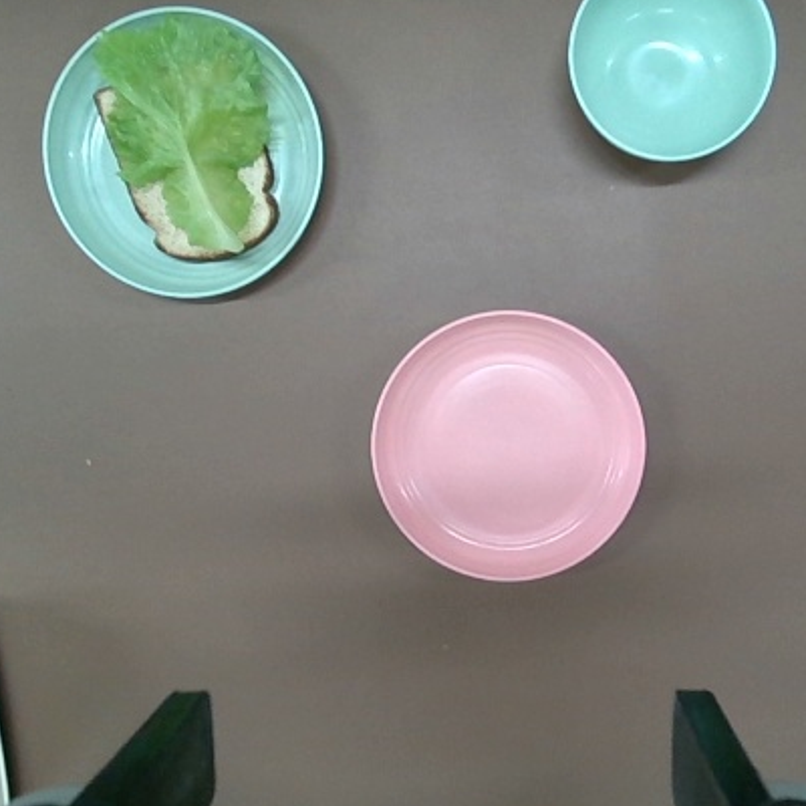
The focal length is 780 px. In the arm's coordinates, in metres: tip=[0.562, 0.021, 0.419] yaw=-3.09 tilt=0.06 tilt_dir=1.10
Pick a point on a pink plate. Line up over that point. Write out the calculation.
Pink plate: pixel (508, 434)
Spot straight below the gripper: (497, 417)
Gap right in the picture ≈ 0.008 m
Gap up in the picture ≈ -0.012 m
Picture right, in the arm's axes = (cos(yaw), sin(yaw)) = (cos(-3.09), sin(-3.09)) = (-0.999, -0.052)
Picture up, in the arm's axes = (-sin(yaw), cos(yaw)) = (0.052, -0.999)
Move = gap right × picture right + gap up × picture up = 0.008 × (-0.999, -0.052) + (-0.012) × (0.052, -0.999) = (-0.009, 0.012) m
Target = tip + move = (0.562, 0.021) + (-0.009, 0.012) = (0.553, 0.033) m
Distance to move = √((-0.009)² + 0.012²) = 0.015 m
Lined up to begin with (within 0.02 m)? 0.015 < 0.02, so yes
